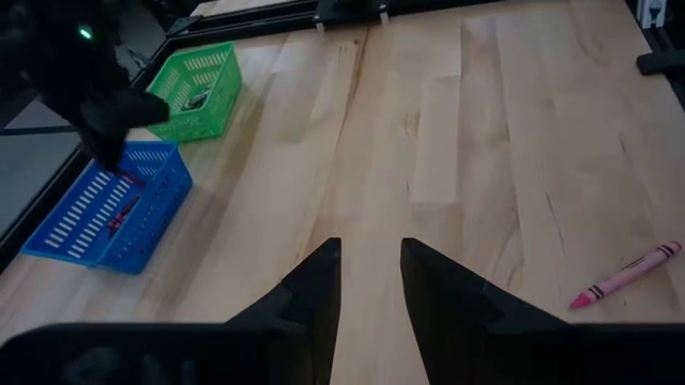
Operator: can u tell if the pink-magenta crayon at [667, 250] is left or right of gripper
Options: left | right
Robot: right
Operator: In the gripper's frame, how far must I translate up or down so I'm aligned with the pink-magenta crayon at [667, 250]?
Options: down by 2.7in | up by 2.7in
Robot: down by 2.7in
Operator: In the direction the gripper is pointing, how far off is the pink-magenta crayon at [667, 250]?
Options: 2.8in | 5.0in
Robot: 5.0in
